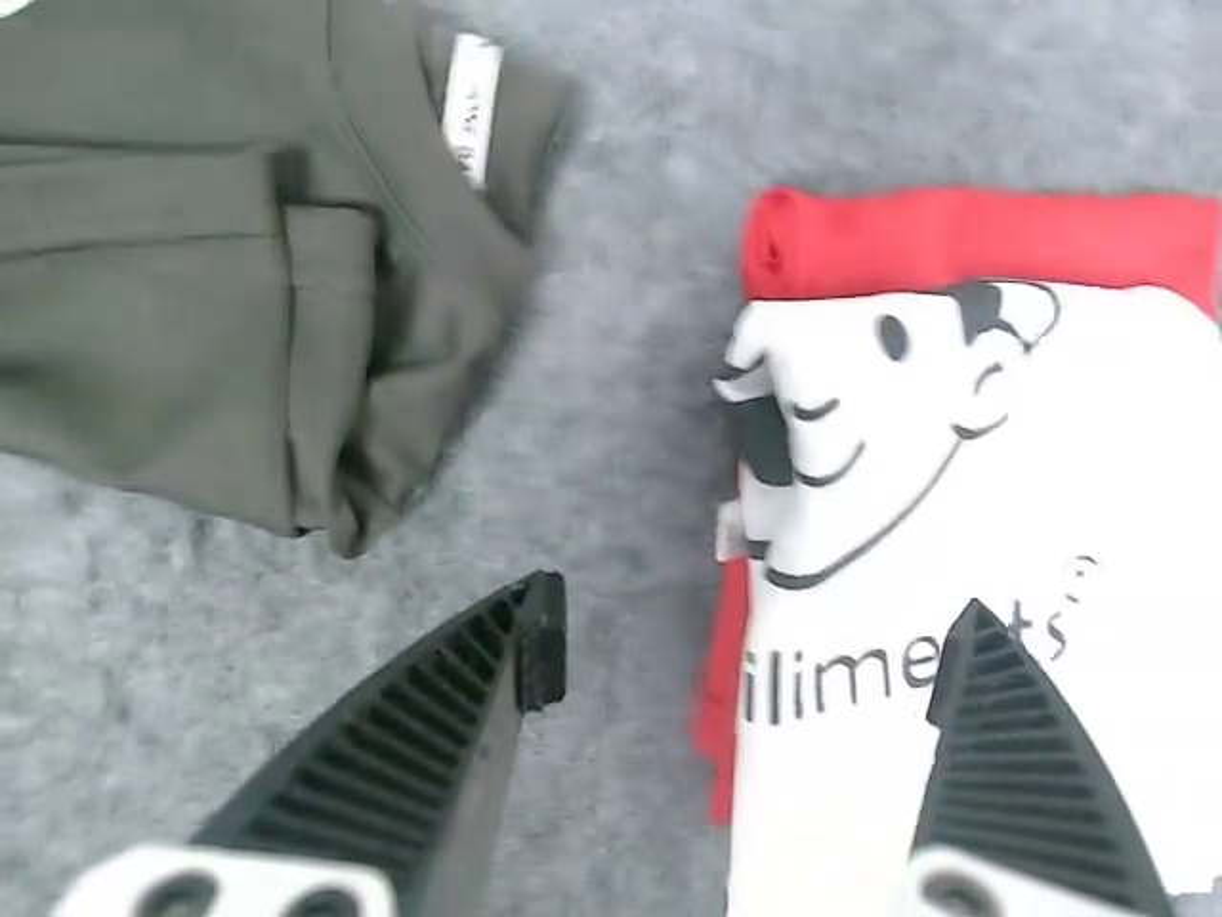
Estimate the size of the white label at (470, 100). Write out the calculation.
Physical size ≈ 3.0 cm
Edges: (461, 164), (479, 37)
Size in pixels = √((479 - 461)² + (164 - 37)²) = 128 px
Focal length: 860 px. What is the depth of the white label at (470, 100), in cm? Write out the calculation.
Distance from the camera = focal length · physical size / size in pixels = 860 · 3.0 / 128 = 20.2 cm
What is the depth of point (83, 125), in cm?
19.1
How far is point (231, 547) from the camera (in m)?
0.214
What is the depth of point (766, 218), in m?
0.221
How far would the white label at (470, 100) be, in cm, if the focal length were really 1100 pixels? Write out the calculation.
Distance from the camera = focal length · physical size / size in pixels = 1100 · 3.0 / 128 = 25.8 cm
